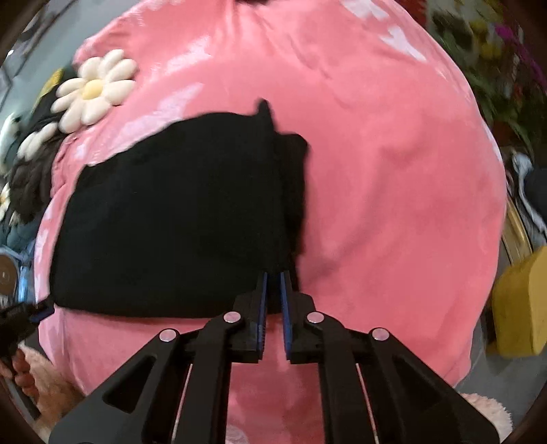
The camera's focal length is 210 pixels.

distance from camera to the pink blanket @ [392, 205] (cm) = 18.7
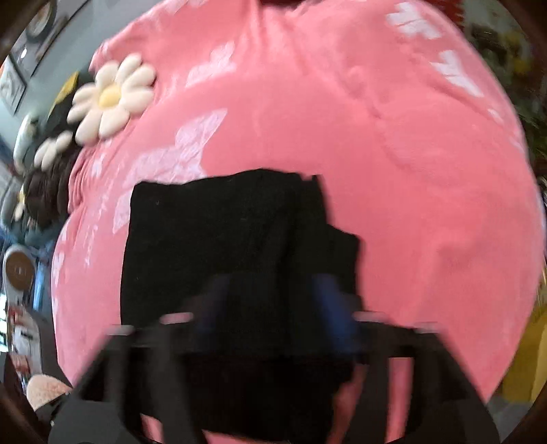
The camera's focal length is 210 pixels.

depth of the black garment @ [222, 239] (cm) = 19.4
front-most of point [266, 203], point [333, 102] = point [266, 203]
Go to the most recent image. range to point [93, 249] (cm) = 28.4
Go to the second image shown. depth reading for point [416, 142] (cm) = 21.7
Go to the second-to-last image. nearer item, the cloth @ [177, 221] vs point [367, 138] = cloth @ [177, 221]
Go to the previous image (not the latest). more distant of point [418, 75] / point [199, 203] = point [418, 75]
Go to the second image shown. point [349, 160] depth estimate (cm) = 25.0
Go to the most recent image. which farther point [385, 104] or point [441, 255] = point [385, 104]
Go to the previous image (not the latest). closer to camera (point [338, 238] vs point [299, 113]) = point [338, 238]
